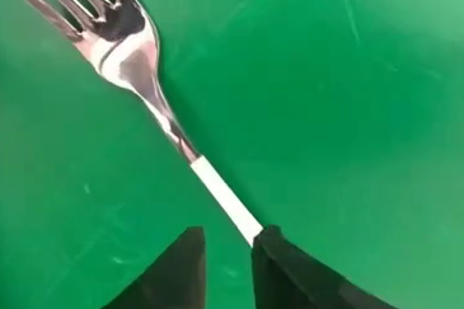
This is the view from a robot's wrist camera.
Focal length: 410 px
Input: what's the forward distance to the fork located at (108, 28) from the fingertips along the gripper's axis
Measure in millimeters. A rough figure will do.
Output: Close to 22 mm.
Input: sideways and vertical correction to aim the gripper at the fork located at (108, 28)? Measure in millimeters. A rough figure will do.
Output: Shift 32 mm to the left and 54 mm up.
